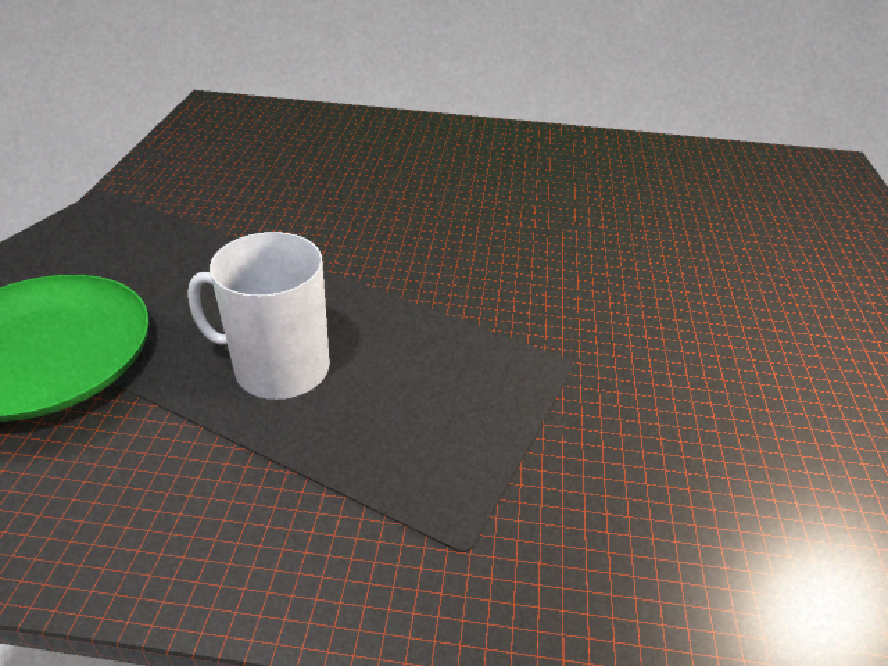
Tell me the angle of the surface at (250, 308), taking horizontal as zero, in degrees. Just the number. 89
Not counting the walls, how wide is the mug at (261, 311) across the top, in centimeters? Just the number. 9.0
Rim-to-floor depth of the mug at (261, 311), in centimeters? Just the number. 11.3
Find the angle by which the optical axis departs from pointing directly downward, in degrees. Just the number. 49
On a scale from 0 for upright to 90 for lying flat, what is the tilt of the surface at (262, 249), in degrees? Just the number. 0
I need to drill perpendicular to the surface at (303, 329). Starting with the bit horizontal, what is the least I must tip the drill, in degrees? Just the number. 1
